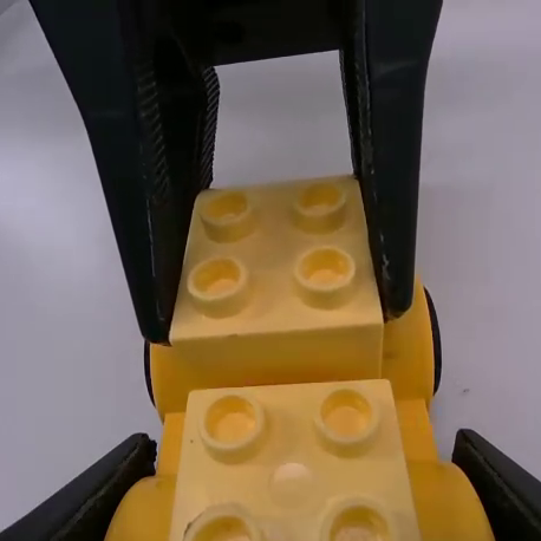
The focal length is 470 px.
pointing at the studded yellow block at (278, 307): required horizontal and vertical move
Report lengths in millimetres. Answer in JSON. Count right and up as positive. -> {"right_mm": -4, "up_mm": 38}
How far is it from the fingertips to the small yellow block at (293, 478), in millimetres? Answer in JSON. -> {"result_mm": 37}
What is the depth value of the studded yellow block at (278, 307), in millimetres? Answer in JSON. -> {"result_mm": 74}
